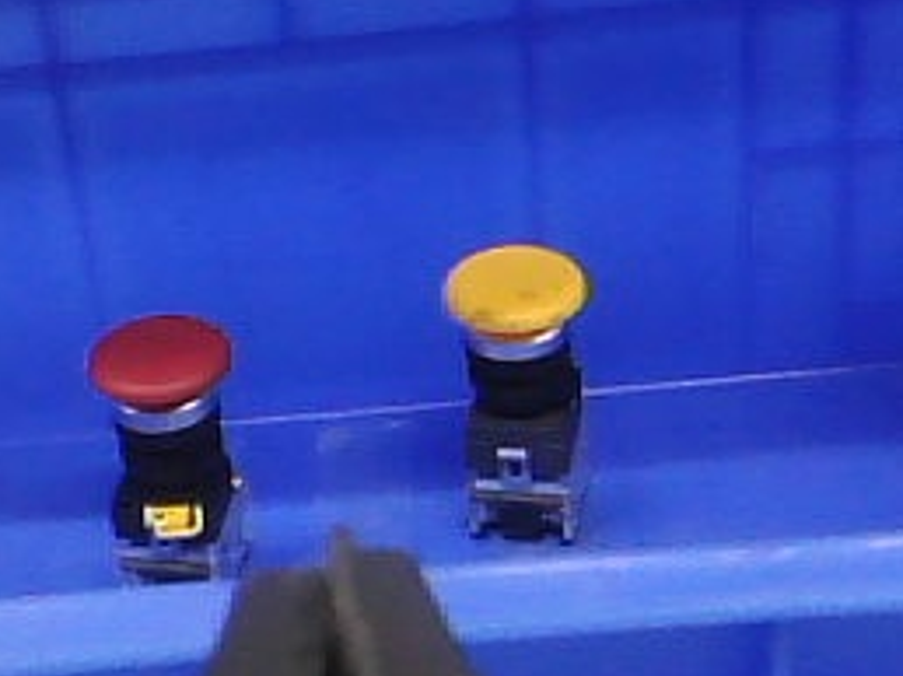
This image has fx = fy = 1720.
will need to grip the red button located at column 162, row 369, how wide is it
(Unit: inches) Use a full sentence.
Measured across, the red button located at column 162, row 369 comes to 1.5 in.
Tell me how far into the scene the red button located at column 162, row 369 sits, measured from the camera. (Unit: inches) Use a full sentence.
As far as I can tell, the red button located at column 162, row 369 is 18.0 in from the camera.
